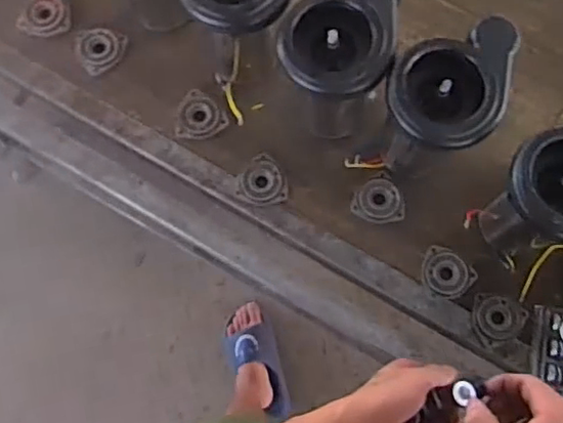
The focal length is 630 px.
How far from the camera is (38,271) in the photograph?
1655 millimetres

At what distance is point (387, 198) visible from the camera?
807 mm

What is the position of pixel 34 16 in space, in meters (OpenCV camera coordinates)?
(-0.333, -0.264, 0.883)

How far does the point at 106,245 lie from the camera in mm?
1634

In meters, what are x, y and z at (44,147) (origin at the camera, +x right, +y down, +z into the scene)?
(-0.311, -0.084, 0.858)

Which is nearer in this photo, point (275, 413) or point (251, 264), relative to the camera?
point (251, 264)

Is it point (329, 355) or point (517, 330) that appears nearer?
point (517, 330)

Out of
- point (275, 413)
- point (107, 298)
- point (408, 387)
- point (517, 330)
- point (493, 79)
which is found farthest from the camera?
point (107, 298)

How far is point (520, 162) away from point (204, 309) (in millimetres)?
1138

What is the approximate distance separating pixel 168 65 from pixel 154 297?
88.0 cm

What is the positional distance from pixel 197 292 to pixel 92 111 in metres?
0.850

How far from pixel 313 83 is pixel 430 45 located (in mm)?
129

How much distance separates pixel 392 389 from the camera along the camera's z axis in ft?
1.882

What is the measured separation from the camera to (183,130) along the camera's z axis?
2.768 feet

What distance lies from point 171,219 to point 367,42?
332 millimetres

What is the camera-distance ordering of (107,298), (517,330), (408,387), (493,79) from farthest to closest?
(107,298) > (517,330) > (493,79) > (408,387)

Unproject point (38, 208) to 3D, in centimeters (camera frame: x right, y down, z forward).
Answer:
(-60.5, -0.7, 162.8)

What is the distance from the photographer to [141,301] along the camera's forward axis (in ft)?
5.337

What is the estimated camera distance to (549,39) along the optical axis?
2.908 feet

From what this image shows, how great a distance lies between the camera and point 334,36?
0.665 m

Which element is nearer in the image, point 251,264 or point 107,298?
point 251,264

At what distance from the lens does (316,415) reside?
541 mm

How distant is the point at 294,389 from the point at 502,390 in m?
1.060
